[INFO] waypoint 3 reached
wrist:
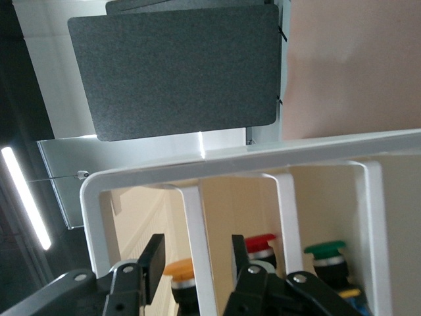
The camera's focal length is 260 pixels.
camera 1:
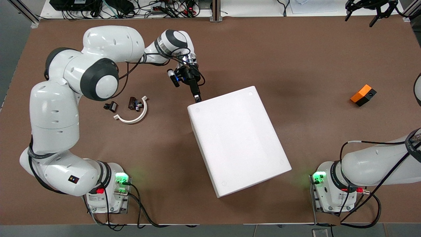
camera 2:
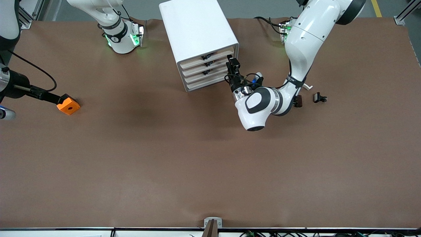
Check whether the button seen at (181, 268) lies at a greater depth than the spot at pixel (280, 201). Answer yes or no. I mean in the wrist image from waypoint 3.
yes
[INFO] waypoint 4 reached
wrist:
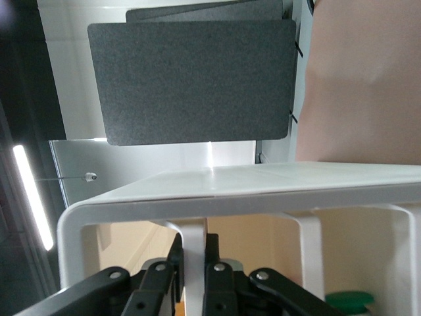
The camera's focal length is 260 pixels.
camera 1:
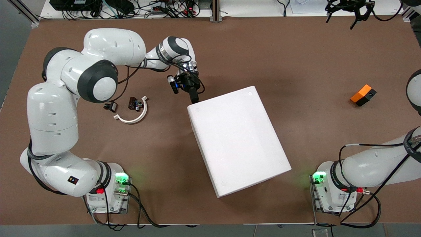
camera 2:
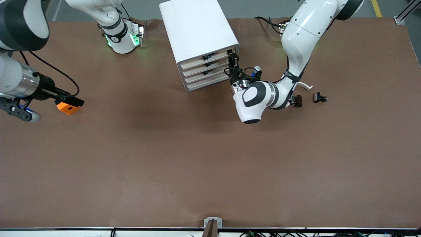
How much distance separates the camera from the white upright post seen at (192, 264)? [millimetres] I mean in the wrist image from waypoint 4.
138 mm
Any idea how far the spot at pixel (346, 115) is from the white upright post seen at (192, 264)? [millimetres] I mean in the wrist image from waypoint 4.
349 mm
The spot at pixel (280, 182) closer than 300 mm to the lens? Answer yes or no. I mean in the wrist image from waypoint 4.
yes
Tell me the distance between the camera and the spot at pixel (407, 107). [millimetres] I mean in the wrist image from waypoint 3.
257 mm
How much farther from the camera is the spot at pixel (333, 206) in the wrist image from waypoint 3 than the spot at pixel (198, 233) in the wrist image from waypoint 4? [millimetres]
98 mm
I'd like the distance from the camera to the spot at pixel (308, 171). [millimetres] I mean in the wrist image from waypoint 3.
210 mm
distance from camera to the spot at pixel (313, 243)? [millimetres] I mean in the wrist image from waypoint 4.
146 mm
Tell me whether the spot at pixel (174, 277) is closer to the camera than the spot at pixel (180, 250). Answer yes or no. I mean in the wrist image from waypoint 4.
yes
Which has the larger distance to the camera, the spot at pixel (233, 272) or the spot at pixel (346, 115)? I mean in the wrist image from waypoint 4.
the spot at pixel (346, 115)
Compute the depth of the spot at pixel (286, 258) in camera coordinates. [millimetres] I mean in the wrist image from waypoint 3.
185 mm
